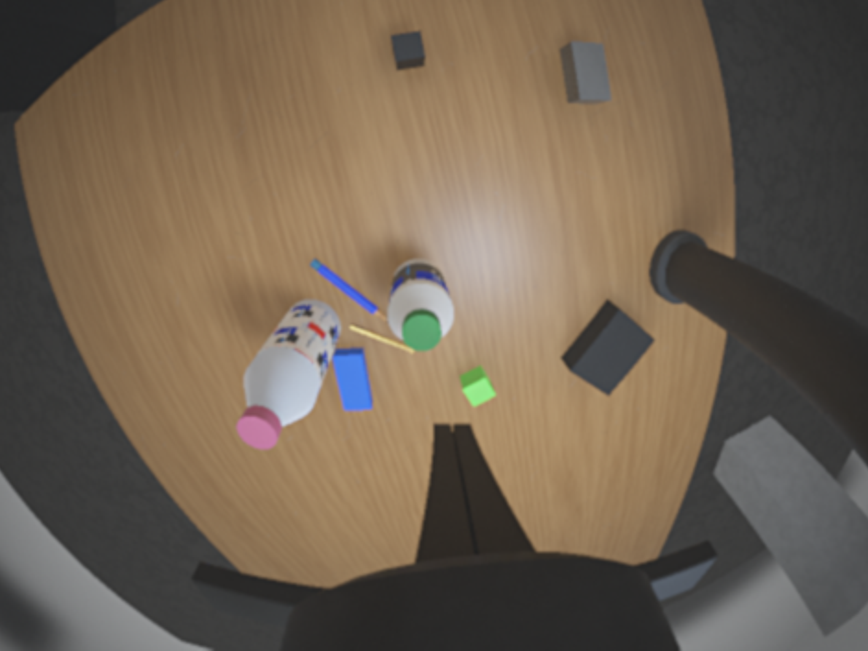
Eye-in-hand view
### In the left-right direction, how far is the hex key at (382, 338) from the fingers (millimetres)?
left: 53

### How far does the camera sit from the cube at (476, 386) (millimetres)? Just the number.
394

### What's the image-vertical offset of the block at (408, 50) from the gripper's line in the wrist camera (millimetres)?
up: 199

### Determine the axial distance between the fingertips and point (524, 34). In millimetres, please. Just the number.
254

### Are the gripper fingertips closer than 400 millimetres to the block at (352, 378)? (Y/N)
Y

### Need depth of the pen at (347, 288) from the camera. In millimetres, please. Just the number.
370

### How far does the hand have to reach forward to get level with the bottle at (288, 371) (millimetres)? Just the number.
132

### Is the bottle at (288, 371) to the gripper's left or to its right?
left

